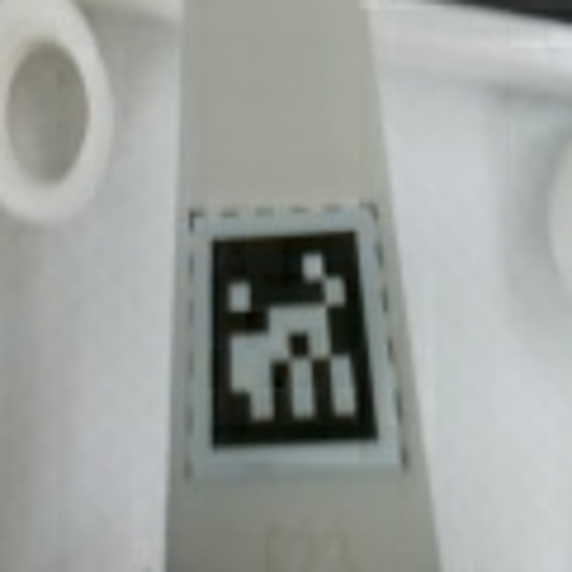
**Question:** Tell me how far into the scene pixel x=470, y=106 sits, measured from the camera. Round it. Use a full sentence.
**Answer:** In this image, the depth of pixel x=470, y=106 is roughly 22 cm.

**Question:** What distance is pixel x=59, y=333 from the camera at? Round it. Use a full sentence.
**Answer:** In this image, the depth of pixel x=59, y=333 is roughly 21 cm.

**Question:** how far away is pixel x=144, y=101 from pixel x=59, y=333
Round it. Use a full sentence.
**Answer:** Taking depth into account, pixel x=59, y=333 and pixel x=144, y=101 are 4 cm apart.

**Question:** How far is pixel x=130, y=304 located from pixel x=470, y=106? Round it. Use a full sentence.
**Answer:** Measured in 3D, the distance from pixel x=130, y=304 to pixel x=470, y=106 is 11 cm.

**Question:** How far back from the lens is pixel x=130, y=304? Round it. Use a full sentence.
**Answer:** The z-distance from the camera to pixel x=130, y=304 is 21 cm.

